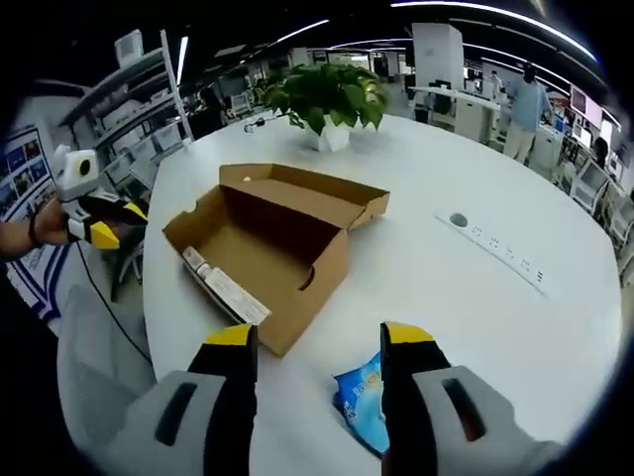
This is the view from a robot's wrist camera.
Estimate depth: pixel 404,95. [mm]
About 3685 mm
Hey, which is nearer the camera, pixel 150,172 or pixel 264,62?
Pixel 150,172
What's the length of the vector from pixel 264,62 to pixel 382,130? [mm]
About 5953 mm
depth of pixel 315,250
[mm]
About 302 mm
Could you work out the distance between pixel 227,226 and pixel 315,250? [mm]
About 228 mm
